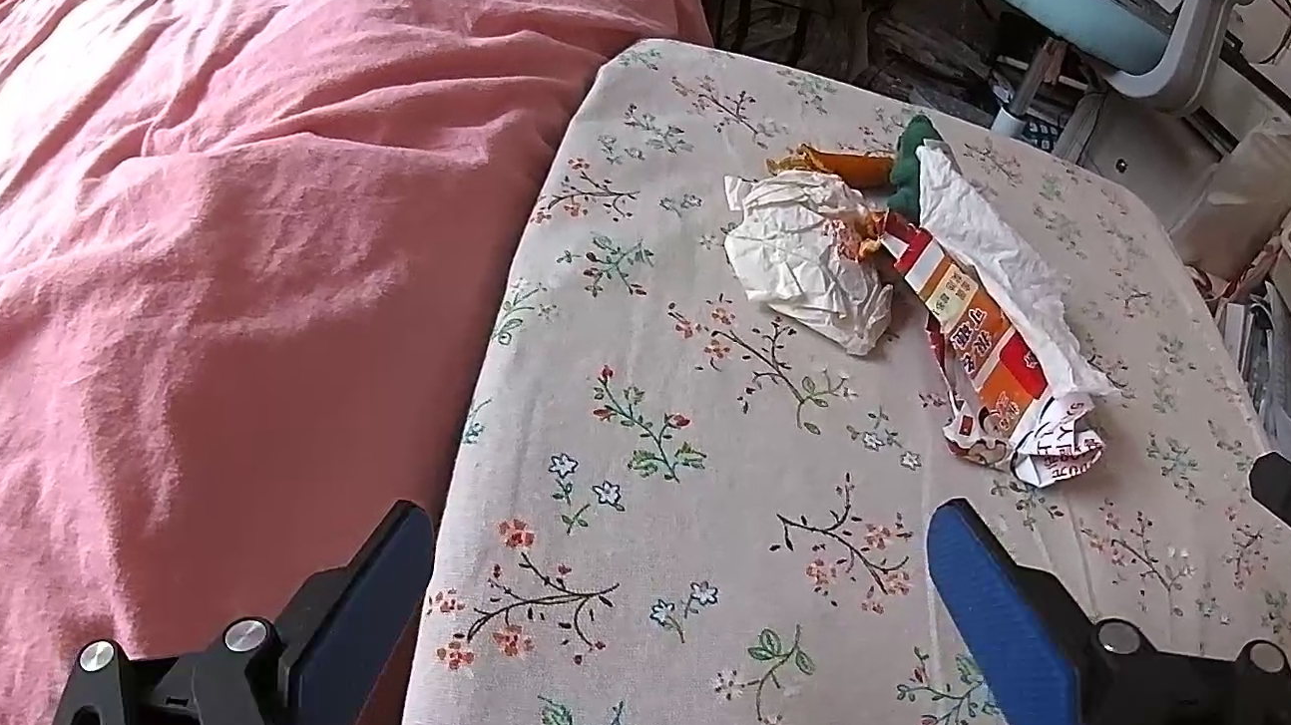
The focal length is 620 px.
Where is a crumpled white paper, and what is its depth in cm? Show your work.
Pixel: (805, 270)
Edge pixels: (729, 263), (865, 263)
Apparent size = 865 − 729 = 136 px
Physical size ≈ 6.3 cm
Distance = focal length × physical size / apparent size = 620 × 6.3 / 136 = 28.7 cm
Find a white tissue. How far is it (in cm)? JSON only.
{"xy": [990, 260], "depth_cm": 28.3}
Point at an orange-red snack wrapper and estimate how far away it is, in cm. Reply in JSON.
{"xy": [975, 350], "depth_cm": 24.6}
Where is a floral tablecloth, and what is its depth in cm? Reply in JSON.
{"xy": [681, 535], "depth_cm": 19.6}
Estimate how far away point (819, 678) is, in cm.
16.9
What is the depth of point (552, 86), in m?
0.342
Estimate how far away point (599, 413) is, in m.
0.220
